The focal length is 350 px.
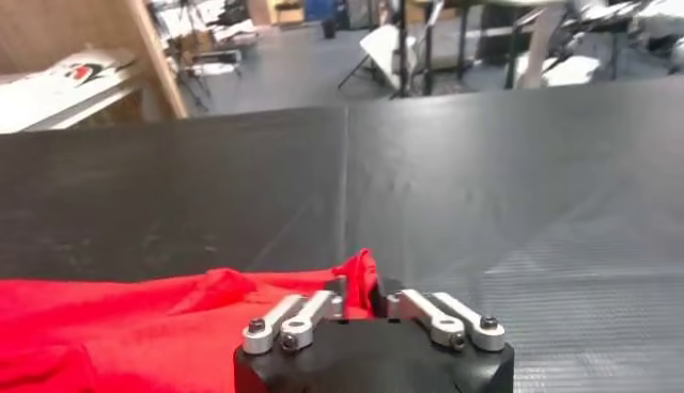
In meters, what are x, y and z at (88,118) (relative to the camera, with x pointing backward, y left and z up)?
(-0.871, 0.641, 0.212)

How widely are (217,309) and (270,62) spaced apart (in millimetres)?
4573

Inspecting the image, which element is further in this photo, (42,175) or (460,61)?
(460,61)

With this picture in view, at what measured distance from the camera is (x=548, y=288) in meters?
0.216

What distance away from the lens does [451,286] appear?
0.741 ft

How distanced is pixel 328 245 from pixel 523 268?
13.7cm

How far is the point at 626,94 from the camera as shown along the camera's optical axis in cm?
43.4

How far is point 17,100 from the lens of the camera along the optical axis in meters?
0.796

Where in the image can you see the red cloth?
(360, 280)

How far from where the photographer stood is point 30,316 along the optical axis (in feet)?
0.723

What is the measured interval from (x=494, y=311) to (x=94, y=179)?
0.445 metres

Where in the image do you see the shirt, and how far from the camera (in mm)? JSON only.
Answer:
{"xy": [128, 332], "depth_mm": 205}

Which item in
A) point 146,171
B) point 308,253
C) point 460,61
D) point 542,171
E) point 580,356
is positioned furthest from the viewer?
point 460,61

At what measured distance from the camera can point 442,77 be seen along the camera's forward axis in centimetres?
311.2

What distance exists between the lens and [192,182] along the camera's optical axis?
0.379 metres

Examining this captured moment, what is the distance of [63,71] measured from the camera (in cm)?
89.8

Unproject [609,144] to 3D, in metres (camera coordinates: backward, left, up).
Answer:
(-0.343, -0.261, 0.057)

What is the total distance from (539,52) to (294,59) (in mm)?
3528

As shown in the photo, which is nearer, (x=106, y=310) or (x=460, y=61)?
(x=106, y=310)
